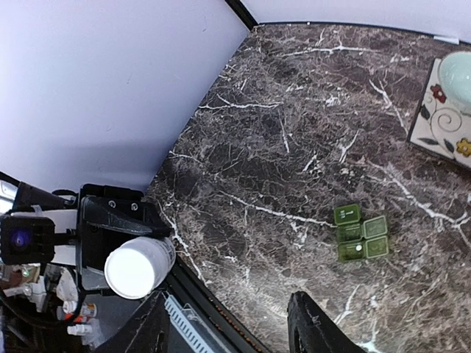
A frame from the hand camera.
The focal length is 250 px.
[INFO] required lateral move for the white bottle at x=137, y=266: Left
